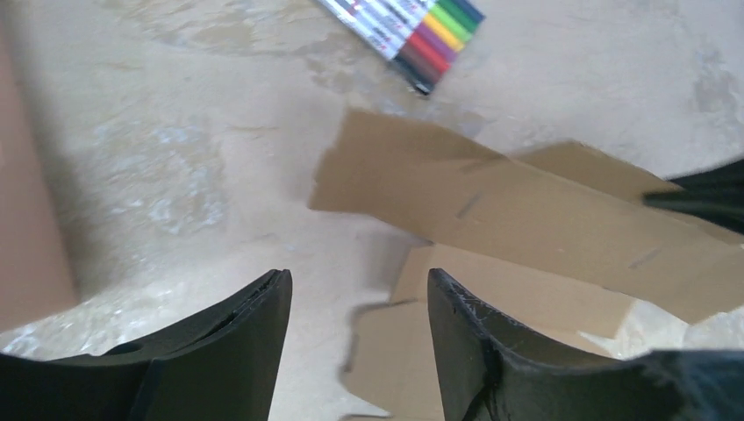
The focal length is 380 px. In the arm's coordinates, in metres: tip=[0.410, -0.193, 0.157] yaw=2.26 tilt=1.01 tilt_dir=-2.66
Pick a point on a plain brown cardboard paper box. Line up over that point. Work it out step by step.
Plain brown cardboard paper box: at (37, 287)
Going straight down, the gripper lands at: (307, 274)
Offset right in the picture ≈ -0.160 m
Offset up in the picture ≈ -0.008 m
Picture right, in the arm's axes = (cos(yaw), sin(yaw)) = (cos(2.26), sin(2.26)) = (-0.636, 0.772)
Picture up, in the arm's axes = (-sin(yaw), cos(yaw)) = (-0.772, -0.636)
Move = offset right * picture right + offset up * picture up = -0.160 * (-0.636, 0.772) + (-0.008) * (-0.772, -0.636) = (0.108, -0.118) m
Target = tip + move = (0.410, -0.193) + (0.108, -0.118) = (0.518, -0.311) m
Distance to move = sqrt(0.108^2 + (-0.118)^2) = 0.160 m
Lined up before the move (within 0.02 m)? 0.160 >= 0.02, so no
